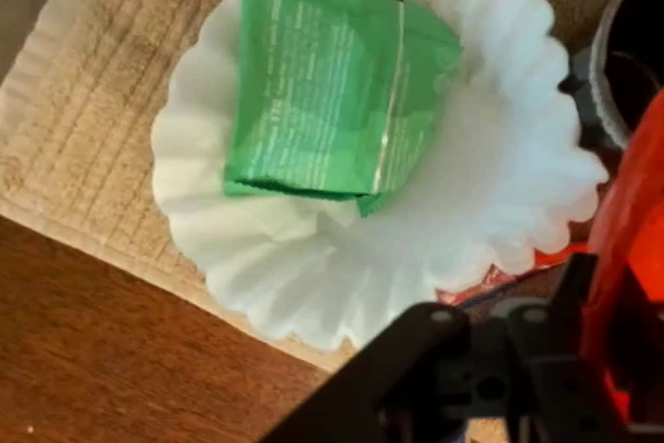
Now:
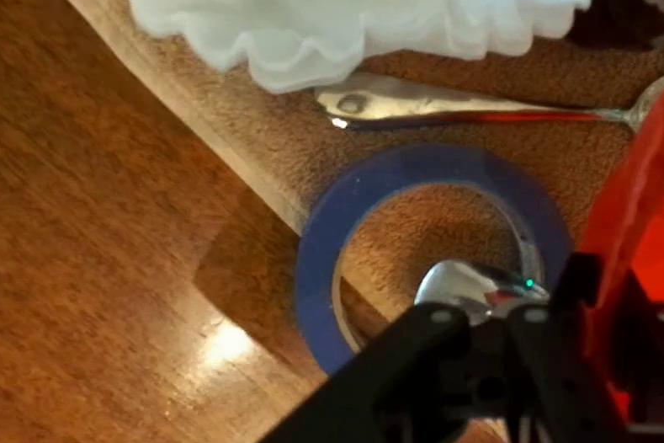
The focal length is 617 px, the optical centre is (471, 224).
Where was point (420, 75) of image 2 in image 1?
hidden
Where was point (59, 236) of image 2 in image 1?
out of view
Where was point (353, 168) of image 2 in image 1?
hidden
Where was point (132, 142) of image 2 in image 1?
[277, 390]
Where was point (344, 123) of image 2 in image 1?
hidden
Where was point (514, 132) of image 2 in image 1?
hidden
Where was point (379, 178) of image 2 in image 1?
hidden
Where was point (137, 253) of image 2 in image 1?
out of view
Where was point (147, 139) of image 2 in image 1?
[287, 383]
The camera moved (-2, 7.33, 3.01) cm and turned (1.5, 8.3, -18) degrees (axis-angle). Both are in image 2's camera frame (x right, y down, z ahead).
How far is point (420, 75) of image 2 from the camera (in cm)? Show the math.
Same point in image 1: hidden, so can't triangulate
Estimated depth ~ 24.9 cm
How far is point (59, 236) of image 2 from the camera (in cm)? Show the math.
Same point in image 1: out of view, so can't triangulate
Estimated depth ~ 22.0 cm
